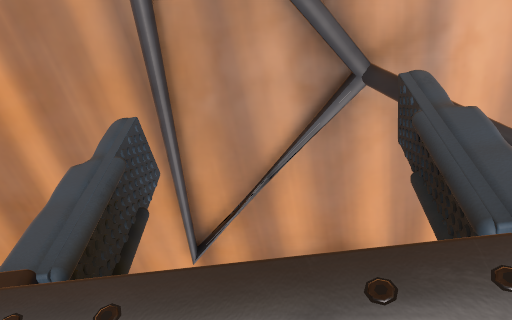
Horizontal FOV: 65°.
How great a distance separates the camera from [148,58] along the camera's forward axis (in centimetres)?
18.2

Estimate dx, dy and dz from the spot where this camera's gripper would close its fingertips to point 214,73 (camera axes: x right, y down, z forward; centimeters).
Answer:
(-2.5, -3.1, 4.6)

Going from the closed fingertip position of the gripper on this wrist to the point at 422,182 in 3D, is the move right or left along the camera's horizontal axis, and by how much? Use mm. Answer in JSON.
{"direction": "right", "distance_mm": 47}

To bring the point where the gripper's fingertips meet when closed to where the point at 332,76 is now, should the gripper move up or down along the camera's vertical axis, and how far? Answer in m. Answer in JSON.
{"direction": "up", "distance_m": 0.030}

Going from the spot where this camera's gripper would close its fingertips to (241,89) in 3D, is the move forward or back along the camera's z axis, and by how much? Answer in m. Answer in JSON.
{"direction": "forward", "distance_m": 0.051}

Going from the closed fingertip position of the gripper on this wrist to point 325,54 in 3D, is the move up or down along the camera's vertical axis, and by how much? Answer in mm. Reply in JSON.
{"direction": "up", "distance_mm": 39}

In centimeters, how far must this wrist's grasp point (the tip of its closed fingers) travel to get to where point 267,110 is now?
6.0

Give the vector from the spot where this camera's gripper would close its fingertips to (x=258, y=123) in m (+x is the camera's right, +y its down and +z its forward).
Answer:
(-0.003, -0.007, 0.062)

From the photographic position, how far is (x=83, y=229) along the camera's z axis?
0.339 ft

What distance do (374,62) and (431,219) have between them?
0.107 meters

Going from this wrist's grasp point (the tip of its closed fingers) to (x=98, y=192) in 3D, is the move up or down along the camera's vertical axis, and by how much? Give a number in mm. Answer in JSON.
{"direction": "down", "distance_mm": 21}

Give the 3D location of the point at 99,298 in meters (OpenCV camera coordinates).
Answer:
(-0.027, 0.024, 0.068)

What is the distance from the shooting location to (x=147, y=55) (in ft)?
0.594

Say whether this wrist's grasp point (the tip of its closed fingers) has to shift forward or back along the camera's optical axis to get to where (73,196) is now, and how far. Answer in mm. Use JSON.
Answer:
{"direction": "back", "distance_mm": 40}

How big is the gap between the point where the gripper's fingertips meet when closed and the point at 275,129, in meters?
0.065

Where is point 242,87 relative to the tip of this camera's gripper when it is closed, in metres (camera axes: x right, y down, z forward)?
(-0.012, -0.025, 0.051)

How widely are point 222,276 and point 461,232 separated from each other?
0.209ft

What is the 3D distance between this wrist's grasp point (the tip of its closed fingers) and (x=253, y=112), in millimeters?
60

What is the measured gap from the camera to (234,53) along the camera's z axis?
194 mm

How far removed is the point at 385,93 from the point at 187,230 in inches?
5.42
